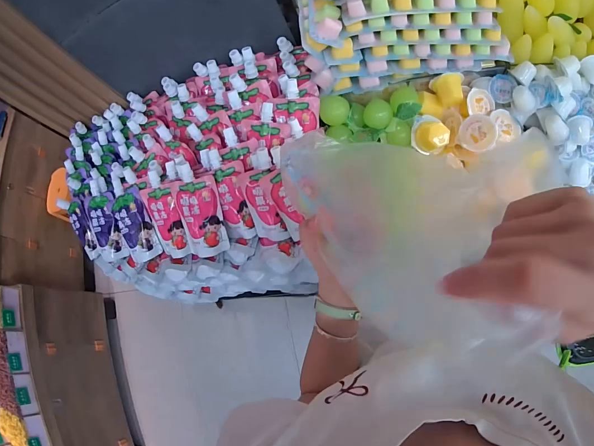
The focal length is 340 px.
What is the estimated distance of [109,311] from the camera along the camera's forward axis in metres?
1.753

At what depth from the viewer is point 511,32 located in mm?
360

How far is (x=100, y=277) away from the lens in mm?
1888

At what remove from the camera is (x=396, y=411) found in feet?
0.797

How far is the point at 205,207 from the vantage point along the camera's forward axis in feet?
1.626

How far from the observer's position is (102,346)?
62.04 inches

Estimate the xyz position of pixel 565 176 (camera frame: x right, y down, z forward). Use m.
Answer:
(0.409, -0.069, 0.403)

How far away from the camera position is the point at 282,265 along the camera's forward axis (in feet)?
1.668

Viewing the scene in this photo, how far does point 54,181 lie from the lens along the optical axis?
5.174ft

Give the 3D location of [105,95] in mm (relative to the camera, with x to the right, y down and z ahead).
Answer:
(-357, -215, 513)

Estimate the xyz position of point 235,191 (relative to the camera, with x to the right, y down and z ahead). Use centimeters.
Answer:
(-9.0, -4.5, 49.3)

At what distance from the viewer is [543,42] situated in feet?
1.133
